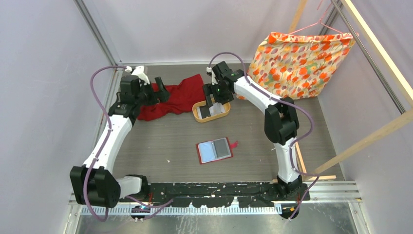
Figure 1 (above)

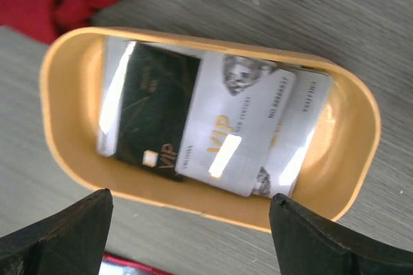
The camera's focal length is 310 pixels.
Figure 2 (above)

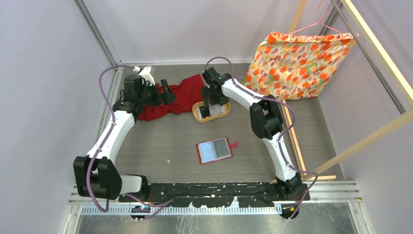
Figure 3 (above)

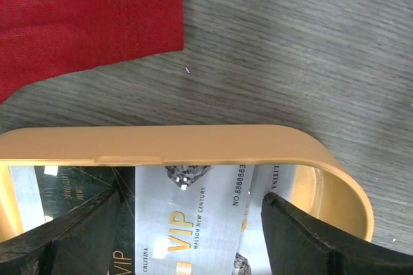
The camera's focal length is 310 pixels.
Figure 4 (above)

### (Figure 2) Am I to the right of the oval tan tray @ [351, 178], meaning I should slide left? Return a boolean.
False

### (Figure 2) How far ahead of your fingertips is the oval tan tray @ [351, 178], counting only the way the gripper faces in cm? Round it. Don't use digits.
Two centimetres.

